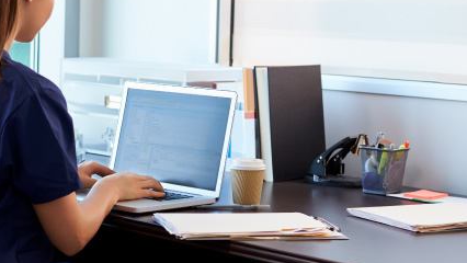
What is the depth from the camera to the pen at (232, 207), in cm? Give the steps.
Opposite edges: (193, 207), (270, 209)
Real span across the view ≈ 15.1 cm
Span in the image = √((270 - 193)² + (209 - 207)²) = 77 px
Focal length ≈ 1000 px
Depth = focal length · real span / span in the image = 1000 · 15.1 / 77 = 196.1 cm
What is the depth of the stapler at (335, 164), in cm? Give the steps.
Opposite edges: (305, 179), (360, 179)
Real span across the view ≈ 12.6 cm
Span in the image = 360 - 305 = 55 px
Depth = focal length · real span / span in the image = 1000 · 12.6 / 55 = 229.1 cm
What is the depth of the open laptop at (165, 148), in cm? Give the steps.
Opposite edges: (173, 85), (173, 210)
Real span across the view ≈ 26.0 cm
Span in the image = 210 - 85 = 125 px
Depth = focal length · real span / span in the image = 1000 · 26.0 / 125 = 208.0 cm
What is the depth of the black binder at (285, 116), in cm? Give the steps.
Opposite edges: (287, 65), (295, 179)
Real span across the view ≈ 26.5 cm
Span in the image = √((295 - 287)² + (179 - 65)²) = 114 px
Depth = focal length · real span / span in the image = 1000 · 26.5 / 114 = 232.5 cm
